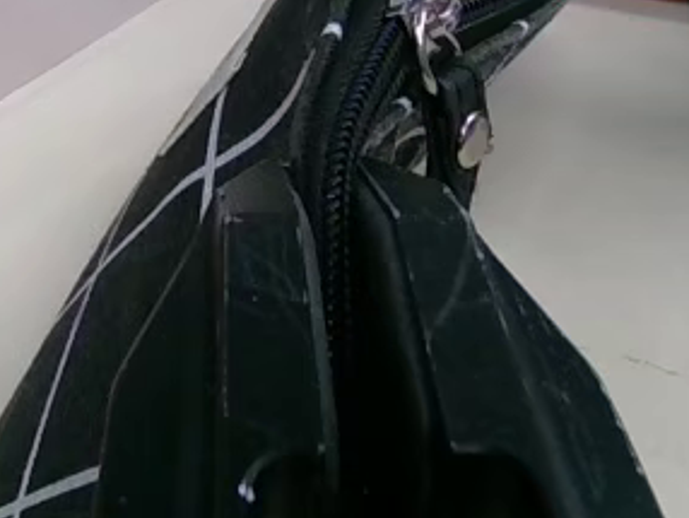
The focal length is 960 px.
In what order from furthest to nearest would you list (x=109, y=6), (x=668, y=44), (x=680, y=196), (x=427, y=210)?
(x=109, y=6), (x=668, y=44), (x=680, y=196), (x=427, y=210)

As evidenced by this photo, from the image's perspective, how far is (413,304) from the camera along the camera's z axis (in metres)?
0.072

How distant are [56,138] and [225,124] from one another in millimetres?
168

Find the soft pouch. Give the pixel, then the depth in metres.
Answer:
(413, 27), 0.114 metres

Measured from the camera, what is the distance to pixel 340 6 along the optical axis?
0.377ft

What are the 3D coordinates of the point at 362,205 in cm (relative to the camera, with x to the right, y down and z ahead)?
(0.1, -0.5, 8.6)

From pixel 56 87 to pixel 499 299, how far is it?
0.816 ft

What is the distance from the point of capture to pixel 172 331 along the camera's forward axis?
7.1 centimetres

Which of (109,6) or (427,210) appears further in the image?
(109,6)

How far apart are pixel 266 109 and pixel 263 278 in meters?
0.043

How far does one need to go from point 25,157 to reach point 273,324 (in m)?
0.218

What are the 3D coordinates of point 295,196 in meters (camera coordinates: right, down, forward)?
(-0.004, -0.006, 0.083)

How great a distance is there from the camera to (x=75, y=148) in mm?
267

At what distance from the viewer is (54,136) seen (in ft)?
0.894

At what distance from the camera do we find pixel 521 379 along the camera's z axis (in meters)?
0.068

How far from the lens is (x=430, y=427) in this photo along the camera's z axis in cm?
6.5

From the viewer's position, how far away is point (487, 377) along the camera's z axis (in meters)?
0.067
